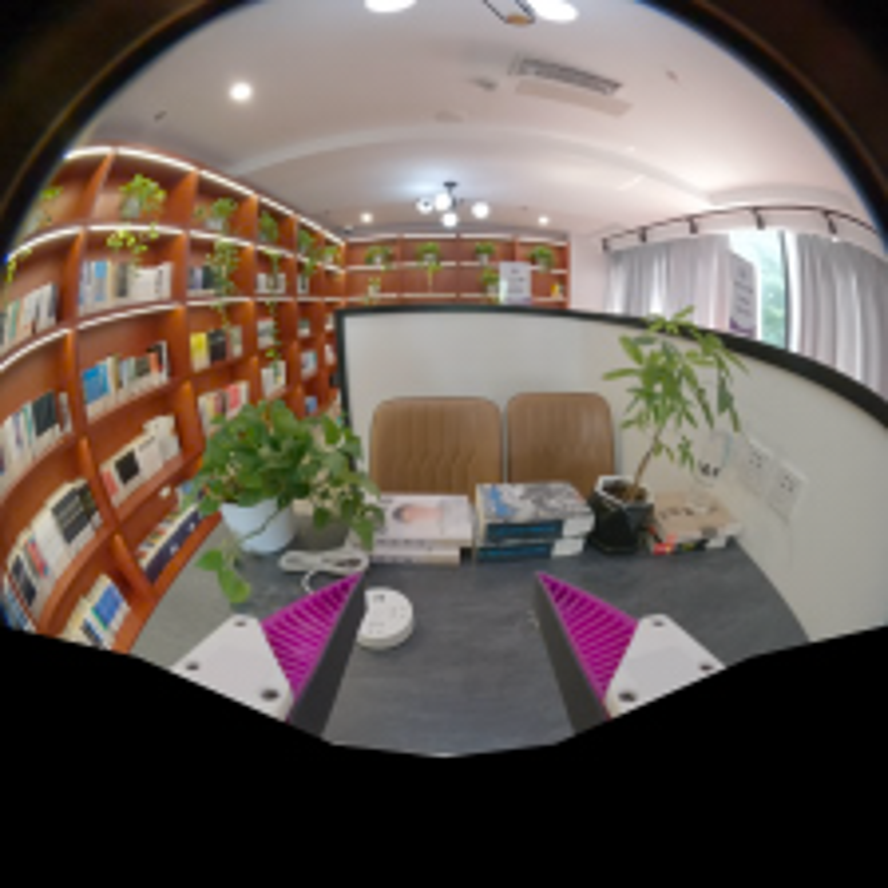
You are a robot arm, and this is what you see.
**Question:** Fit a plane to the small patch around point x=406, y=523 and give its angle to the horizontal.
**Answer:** roughly 1°

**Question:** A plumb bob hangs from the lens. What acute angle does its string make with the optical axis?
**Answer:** roughly 68°

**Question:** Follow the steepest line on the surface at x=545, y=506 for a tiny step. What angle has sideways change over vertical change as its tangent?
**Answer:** roughly 90°

